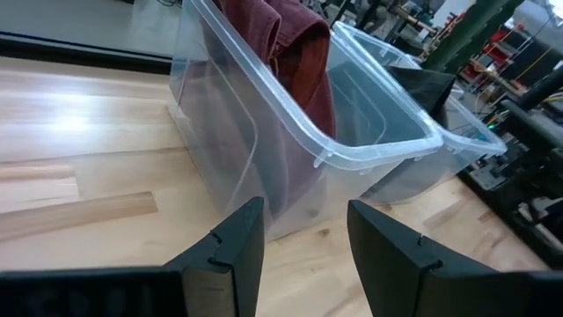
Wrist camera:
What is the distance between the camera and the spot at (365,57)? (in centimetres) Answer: That's 35.0cm.
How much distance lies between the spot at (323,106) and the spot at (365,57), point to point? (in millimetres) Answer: 87mm or so.
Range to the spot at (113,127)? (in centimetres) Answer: Estimated at 28.2cm.
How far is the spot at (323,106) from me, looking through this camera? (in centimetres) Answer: I'd estimate 32.9cm.
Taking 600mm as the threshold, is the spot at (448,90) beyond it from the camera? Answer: no
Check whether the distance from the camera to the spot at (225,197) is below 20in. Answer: yes
